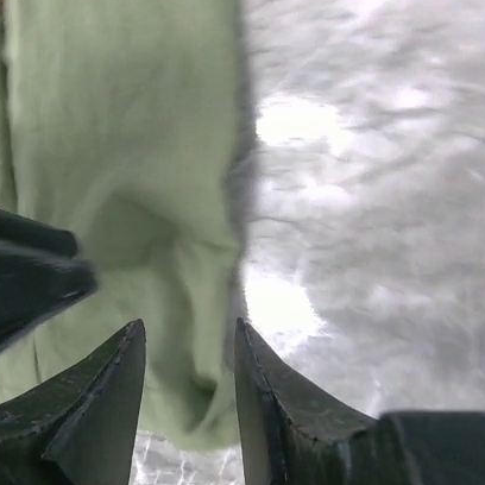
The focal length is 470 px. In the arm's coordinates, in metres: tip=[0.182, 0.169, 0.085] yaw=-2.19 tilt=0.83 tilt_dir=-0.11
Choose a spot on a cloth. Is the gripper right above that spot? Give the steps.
Cloth: pixel (80, 112)
Going straight down, the gripper lands at: (272, 289)
Gap right in the picture ≈ -0.108 m
Gap up in the picture ≈ 0.086 m
Picture right, in the arm's axes = (cos(yaw), sin(yaw)) = (cos(-2.19), sin(-2.19)) = (-0.580, -0.814)
Picture up, in the arm's axes = (-sin(yaw), cos(yaw)) = (0.814, -0.580)
Move = gap right × picture right + gap up × picture up = -0.108 × (-0.580, -0.814) + 0.086 × (0.814, -0.580) = (0.133, 0.038) m
Goal = tip + move = (0.182, 0.169) + (0.133, 0.038) = (0.315, 0.207) m
Length of the move = √(0.133² + 0.038²) = 0.138 m
Lined up (within 0.02 m)? 0.138 ≥ 0.02, so no
